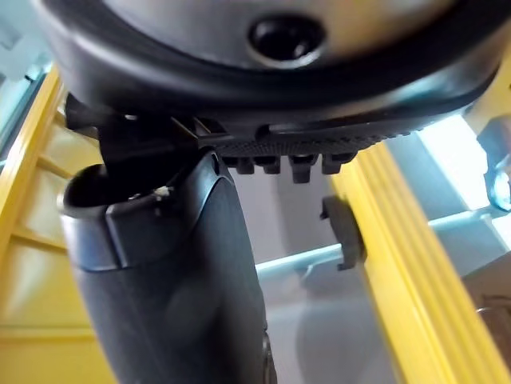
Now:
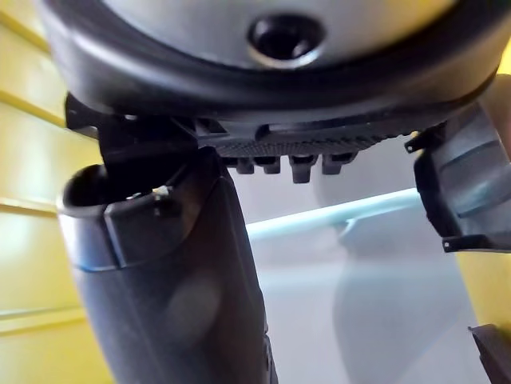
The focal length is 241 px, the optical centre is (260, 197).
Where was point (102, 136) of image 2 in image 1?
on the gripper
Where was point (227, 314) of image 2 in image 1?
on the gripper
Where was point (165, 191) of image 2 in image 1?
on the gripper
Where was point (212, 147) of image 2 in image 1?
on the gripper
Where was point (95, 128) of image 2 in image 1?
on the gripper
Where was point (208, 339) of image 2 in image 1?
on the gripper
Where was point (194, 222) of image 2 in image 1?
on the gripper
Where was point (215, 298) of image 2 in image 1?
on the gripper
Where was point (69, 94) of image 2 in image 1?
on the gripper
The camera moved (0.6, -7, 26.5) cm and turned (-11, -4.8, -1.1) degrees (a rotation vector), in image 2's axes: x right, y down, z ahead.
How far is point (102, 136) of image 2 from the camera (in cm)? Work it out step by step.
Same point in image 1: it moves with the camera, so can't triangulate
Depth by eye: about 6.1 cm
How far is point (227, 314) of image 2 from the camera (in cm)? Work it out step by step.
Same point in image 1: it moves with the camera, so can't triangulate
Depth by eye: about 6.7 cm
